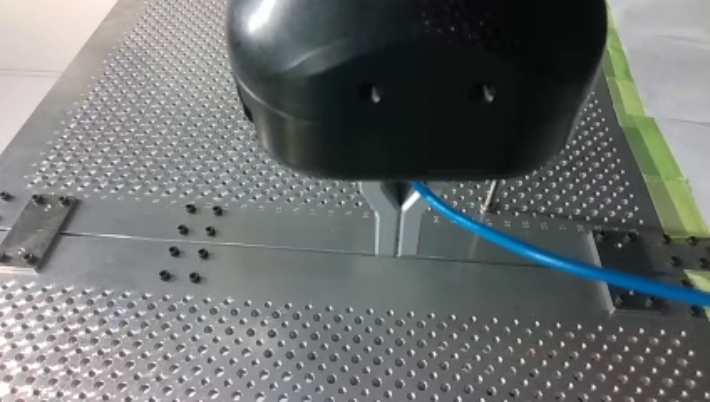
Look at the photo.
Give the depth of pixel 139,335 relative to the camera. 0.473 m
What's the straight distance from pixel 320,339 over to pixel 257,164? 0.250 m
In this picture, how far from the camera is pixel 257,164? 0.625 m
